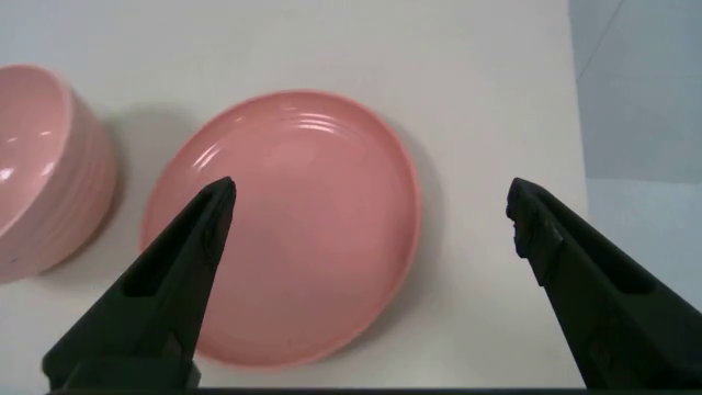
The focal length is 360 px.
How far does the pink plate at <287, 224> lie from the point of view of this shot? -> 22.4cm
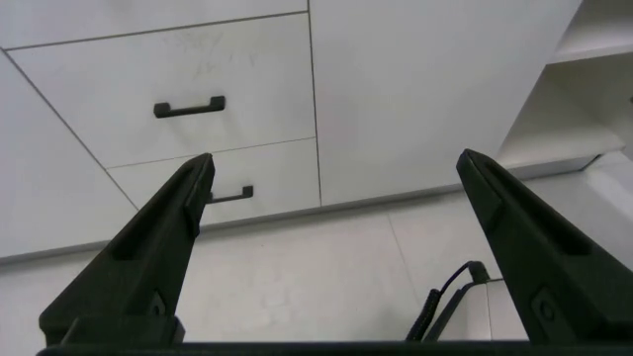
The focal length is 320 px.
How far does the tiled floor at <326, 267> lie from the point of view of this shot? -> 75.3cm
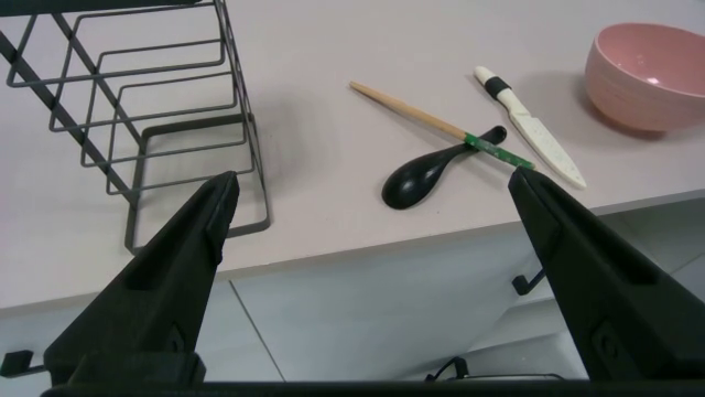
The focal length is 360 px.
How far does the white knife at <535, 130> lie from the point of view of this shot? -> 38.7cm
